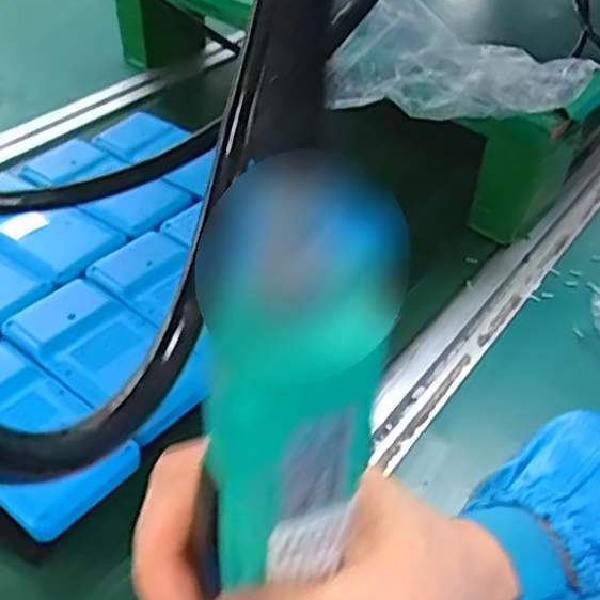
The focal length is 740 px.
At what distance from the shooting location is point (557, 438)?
293 mm

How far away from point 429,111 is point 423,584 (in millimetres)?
377

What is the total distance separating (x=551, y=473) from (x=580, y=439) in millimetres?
24

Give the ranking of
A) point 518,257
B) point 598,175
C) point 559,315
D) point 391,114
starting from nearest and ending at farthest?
point 391,114 → point 559,315 → point 518,257 → point 598,175

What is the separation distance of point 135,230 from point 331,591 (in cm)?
45.4

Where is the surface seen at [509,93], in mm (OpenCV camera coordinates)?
(152, -150, 524)

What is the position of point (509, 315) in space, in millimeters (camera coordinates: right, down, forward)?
(161, 12, 560)

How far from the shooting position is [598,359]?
53.3 centimetres

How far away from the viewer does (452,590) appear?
210mm

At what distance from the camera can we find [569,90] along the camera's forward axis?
1.682ft

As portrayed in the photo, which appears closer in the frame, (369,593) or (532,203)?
(369,593)

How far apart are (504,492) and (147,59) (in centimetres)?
72.0

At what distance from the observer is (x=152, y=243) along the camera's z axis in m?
0.57

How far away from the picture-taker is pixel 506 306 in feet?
1.86

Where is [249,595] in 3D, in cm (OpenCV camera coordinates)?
(-1.1, 6.6, 17.1)

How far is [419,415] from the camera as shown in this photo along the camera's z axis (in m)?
0.49

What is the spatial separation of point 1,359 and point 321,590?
1.179 feet

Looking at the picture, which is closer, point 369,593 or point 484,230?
point 369,593

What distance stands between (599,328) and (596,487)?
29.7 centimetres

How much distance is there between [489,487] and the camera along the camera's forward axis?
28.4 centimetres

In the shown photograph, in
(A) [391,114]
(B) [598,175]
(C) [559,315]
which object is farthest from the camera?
(B) [598,175]

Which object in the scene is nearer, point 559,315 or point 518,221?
point 559,315

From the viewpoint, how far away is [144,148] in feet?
2.23
